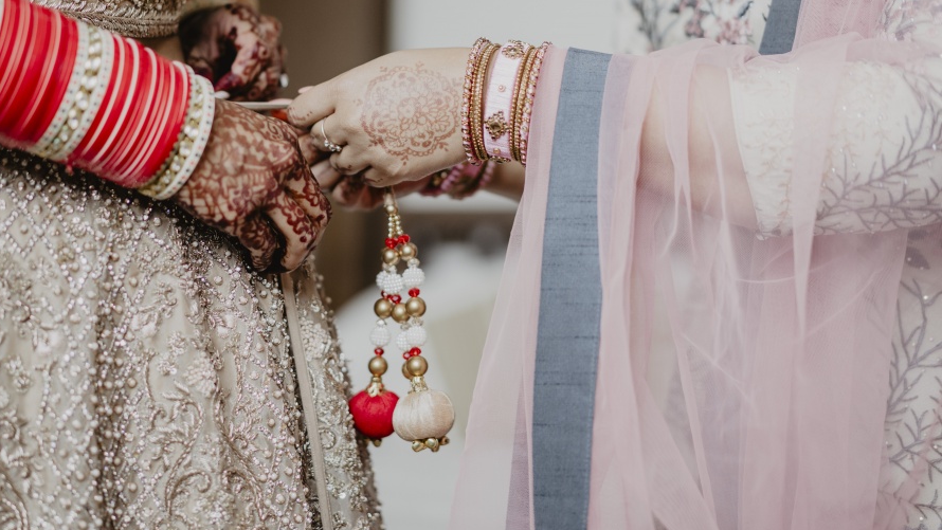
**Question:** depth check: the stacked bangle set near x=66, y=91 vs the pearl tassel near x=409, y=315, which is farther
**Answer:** The pearl tassel

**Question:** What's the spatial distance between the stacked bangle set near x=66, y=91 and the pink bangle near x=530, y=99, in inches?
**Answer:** 9.5 inches

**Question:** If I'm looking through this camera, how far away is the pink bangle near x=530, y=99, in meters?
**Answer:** 0.563 meters

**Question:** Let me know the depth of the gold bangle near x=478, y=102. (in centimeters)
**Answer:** 57.2 centimeters

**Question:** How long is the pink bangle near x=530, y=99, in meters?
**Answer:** 0.066 meters

